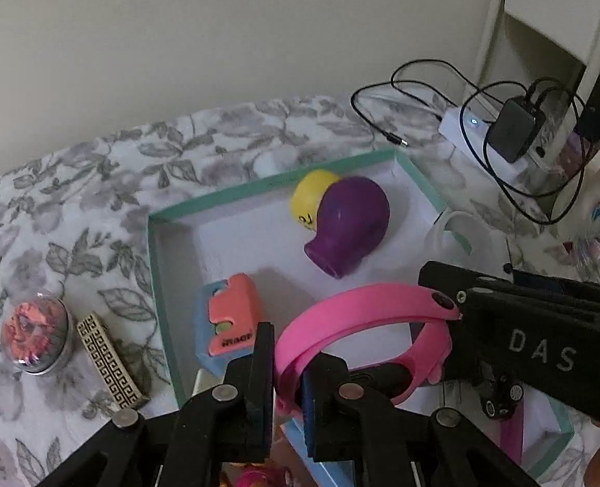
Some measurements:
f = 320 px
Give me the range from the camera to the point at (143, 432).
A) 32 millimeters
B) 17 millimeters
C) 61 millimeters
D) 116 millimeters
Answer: C) 61 millimeters
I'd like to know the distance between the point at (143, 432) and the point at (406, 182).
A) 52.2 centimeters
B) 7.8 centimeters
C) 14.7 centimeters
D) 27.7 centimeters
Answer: D) 27.7 centimeters
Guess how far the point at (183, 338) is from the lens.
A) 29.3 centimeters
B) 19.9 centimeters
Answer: B) 19.9 centimeters
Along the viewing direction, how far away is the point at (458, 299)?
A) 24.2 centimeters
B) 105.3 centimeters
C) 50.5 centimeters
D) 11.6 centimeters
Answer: D) 11.6 centimeters
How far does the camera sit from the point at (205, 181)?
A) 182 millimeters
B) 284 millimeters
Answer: B) 284 millimeters
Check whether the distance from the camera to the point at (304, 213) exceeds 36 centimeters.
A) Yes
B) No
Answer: B) No
